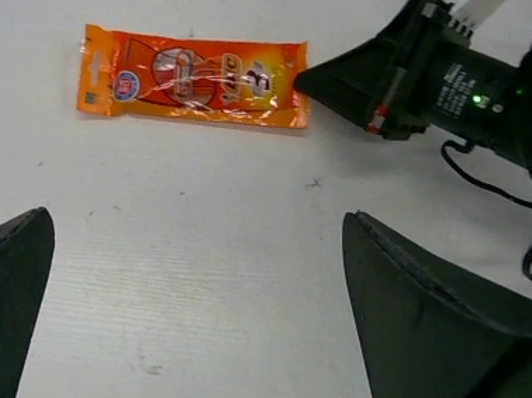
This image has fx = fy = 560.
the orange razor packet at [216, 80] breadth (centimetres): 6.9
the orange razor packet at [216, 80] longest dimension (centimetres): 17.3
